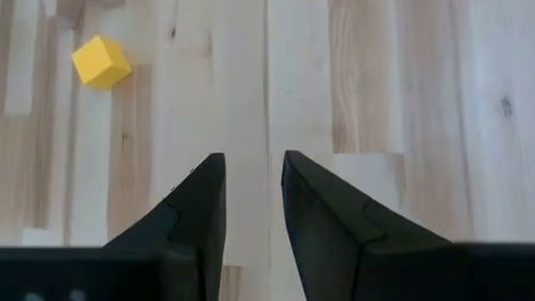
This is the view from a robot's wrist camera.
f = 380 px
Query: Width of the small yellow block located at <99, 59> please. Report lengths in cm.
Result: 3.8 cm
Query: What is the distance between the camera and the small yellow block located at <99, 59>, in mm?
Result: 295 mm
